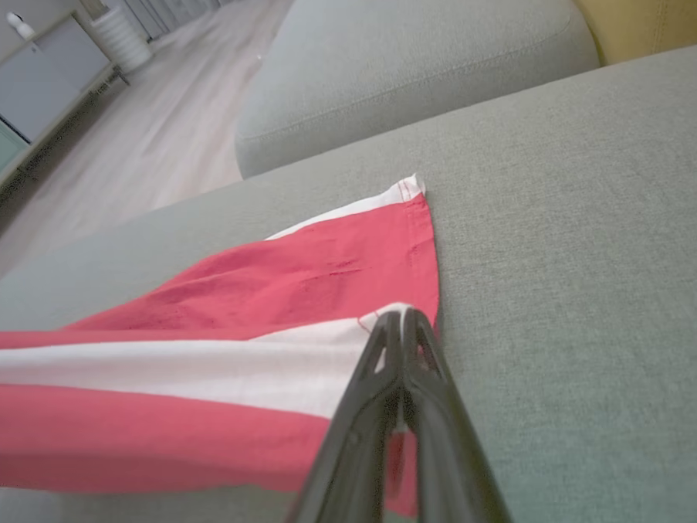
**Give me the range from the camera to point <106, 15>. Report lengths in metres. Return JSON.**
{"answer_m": 2.901}

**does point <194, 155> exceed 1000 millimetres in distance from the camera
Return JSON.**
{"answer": true}

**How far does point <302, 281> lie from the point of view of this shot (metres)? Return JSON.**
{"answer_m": 0.265}

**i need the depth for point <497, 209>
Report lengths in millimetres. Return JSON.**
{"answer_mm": 249}

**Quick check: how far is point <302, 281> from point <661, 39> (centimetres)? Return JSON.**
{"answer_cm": 47.6}

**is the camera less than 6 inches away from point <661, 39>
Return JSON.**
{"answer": false}

